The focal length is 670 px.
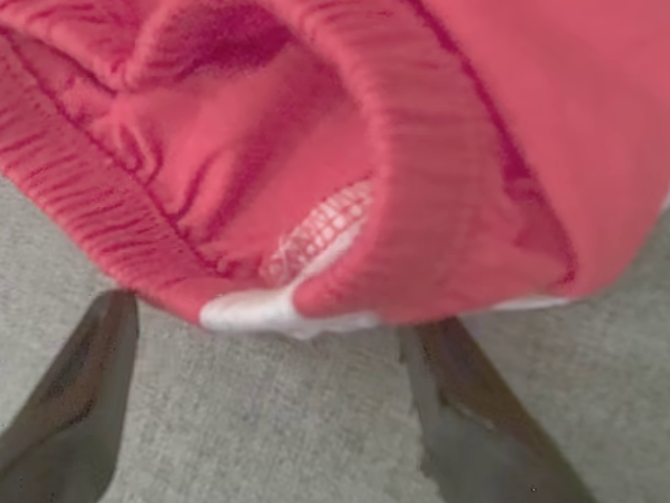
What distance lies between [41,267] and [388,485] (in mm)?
80

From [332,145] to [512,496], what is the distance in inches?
2.21

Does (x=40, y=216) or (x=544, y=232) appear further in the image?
(x=40, y=216)

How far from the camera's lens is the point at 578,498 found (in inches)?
2.78

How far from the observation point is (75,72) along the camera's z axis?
0.377 feet

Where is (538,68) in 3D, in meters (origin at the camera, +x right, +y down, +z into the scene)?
(0.024, -0.022, 0.082)

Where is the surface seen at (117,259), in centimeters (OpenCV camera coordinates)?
(-3.6, 0.1, 10.7)

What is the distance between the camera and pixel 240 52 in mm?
104

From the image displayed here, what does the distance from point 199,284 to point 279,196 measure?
0.062 ft

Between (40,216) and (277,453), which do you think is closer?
(277,453)

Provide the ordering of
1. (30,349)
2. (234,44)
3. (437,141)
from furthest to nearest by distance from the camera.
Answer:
(30,349)
(234,44)
(437,141)

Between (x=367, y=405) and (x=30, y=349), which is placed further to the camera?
(x=30, y=349)

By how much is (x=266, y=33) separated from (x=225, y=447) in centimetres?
6.8

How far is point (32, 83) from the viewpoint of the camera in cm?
11.4

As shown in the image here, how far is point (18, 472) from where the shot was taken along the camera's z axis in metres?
0.069

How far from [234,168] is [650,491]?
0.249 feet

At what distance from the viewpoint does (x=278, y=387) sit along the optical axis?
4.39 inches

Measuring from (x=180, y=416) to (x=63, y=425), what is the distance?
42 mm

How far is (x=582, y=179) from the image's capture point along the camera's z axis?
0.083 meters

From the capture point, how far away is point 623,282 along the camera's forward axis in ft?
0.325

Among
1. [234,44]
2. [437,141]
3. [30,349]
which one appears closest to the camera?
[437,141]

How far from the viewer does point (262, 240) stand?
4.21 inches

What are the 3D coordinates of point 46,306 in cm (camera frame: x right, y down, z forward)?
(-5.8, 1.1, 12.9)
